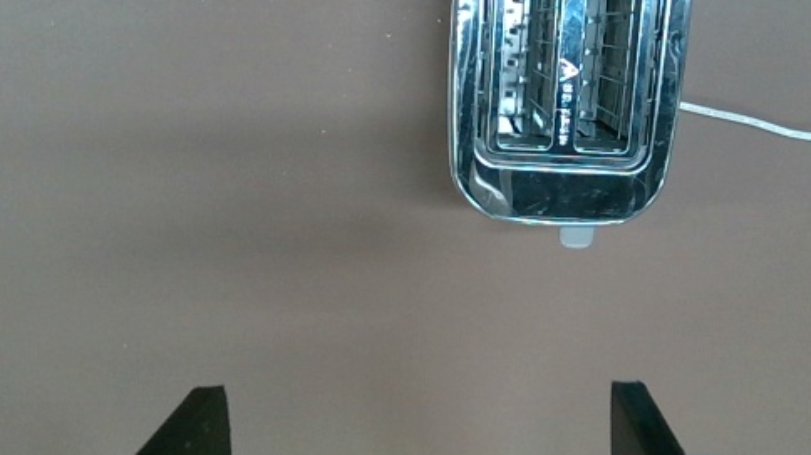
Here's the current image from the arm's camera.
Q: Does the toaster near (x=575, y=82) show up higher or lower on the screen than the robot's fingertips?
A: higher
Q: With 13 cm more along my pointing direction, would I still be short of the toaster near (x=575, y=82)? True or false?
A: true
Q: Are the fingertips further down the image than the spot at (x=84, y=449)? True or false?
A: false
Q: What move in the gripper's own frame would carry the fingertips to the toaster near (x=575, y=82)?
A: 8.8 cm to the right / 7.9 cm up / 27.8 cm forward
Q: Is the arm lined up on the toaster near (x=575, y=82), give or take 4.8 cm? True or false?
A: false
